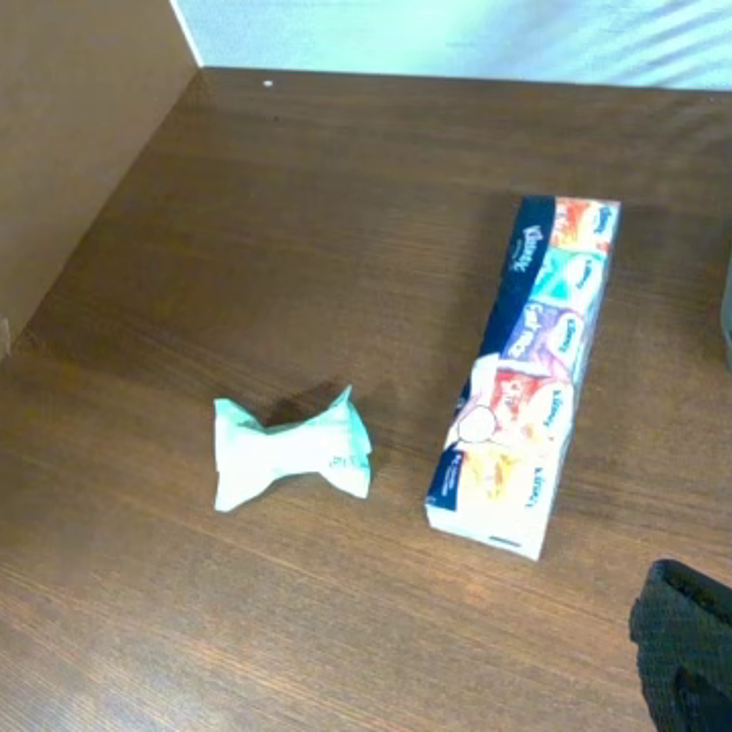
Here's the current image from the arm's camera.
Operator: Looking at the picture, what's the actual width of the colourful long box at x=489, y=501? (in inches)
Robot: 2.6 inches
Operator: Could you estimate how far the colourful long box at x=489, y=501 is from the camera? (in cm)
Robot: 40.5 centimetres
